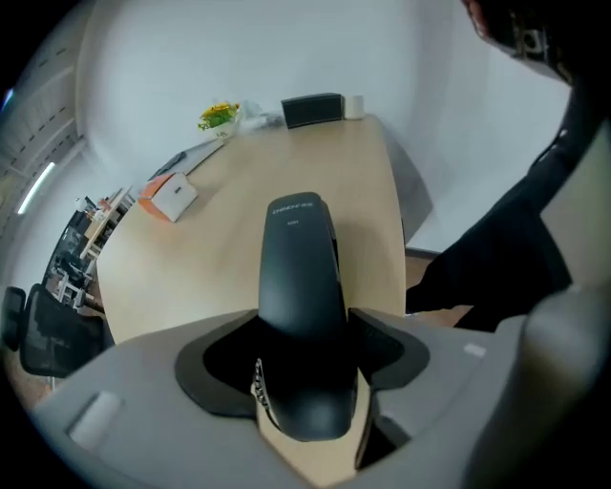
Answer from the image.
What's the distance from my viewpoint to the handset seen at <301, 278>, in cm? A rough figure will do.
About 10 cm
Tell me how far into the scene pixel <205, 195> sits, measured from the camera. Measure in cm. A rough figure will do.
About 26 cm
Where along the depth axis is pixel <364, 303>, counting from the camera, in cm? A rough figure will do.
About 13 cm
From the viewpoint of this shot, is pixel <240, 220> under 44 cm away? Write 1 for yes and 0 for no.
1
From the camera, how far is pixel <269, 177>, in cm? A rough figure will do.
About 26 cm
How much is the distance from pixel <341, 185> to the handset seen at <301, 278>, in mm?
About 179 mm
